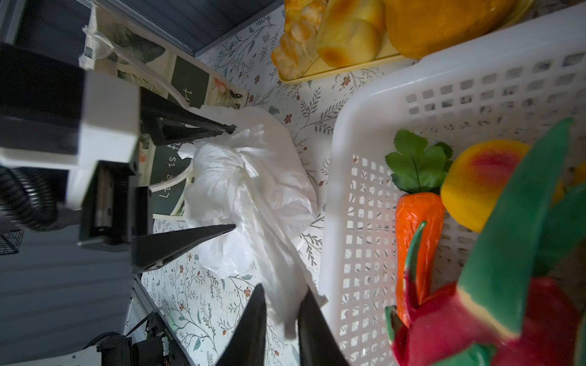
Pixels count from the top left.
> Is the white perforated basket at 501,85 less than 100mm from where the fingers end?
no
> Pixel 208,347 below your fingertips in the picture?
yes
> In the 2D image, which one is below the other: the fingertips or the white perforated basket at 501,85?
the fingertips
